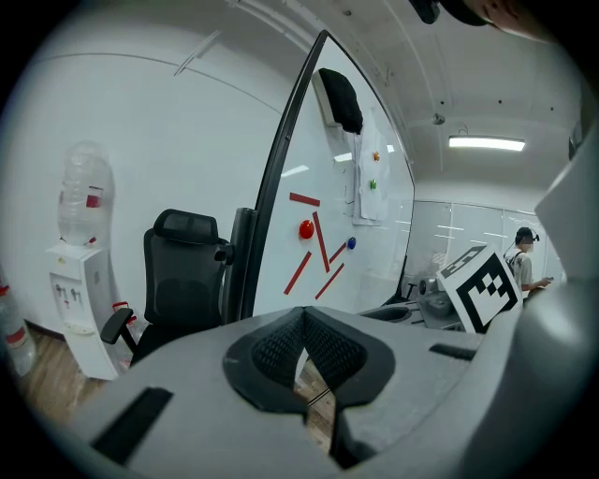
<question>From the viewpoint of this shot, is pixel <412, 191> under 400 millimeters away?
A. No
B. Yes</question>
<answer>A. No</answer>
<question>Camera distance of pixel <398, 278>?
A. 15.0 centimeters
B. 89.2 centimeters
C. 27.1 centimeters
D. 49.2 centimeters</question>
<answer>B. 89.2 centimeters</answer>
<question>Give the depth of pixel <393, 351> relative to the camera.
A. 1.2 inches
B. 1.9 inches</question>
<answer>B. 1.9 inches</answer>
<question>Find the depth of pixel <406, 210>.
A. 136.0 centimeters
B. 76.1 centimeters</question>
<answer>B. 76.1 centimeters</answer>
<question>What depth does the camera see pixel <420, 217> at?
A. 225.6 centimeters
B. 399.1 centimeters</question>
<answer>A. 225.6 centimeters</answer>
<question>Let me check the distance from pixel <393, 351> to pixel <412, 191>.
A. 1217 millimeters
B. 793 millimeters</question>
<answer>A. 1217 millimeters</answer>
